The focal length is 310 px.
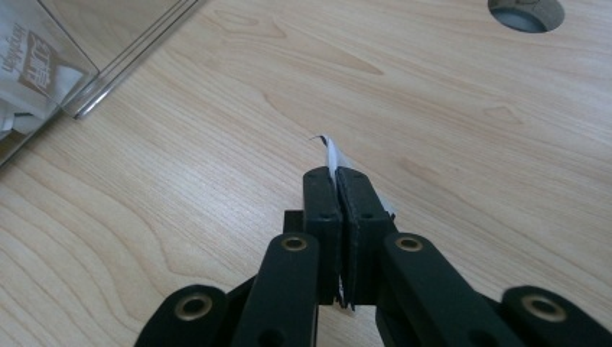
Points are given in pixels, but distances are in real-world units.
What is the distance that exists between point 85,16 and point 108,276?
7.86 inches

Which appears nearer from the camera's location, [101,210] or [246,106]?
[101,210]

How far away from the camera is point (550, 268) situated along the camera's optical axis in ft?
0.466

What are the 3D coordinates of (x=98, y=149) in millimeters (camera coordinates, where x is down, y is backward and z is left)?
(-14, -181, 120)

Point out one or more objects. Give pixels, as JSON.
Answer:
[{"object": "thin white sachet scrap", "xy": [329, 153]}]

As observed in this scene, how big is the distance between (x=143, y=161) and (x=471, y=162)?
180 mm

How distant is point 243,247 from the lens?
0.152 metres

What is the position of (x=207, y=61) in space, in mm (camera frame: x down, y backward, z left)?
(-74, -208, 65)

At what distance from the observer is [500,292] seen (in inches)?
5.46

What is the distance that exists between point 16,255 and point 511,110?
10.84 inches

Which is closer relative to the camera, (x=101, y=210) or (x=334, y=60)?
(x=101, y=210)

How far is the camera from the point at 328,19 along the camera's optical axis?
22.1cm

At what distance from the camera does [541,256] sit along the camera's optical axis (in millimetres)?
145

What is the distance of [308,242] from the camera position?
2.85 inches

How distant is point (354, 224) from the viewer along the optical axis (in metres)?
0.077

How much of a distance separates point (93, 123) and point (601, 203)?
0.922ft

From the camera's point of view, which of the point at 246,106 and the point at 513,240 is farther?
the point at 246,106

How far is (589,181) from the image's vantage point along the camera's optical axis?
15.9 cm
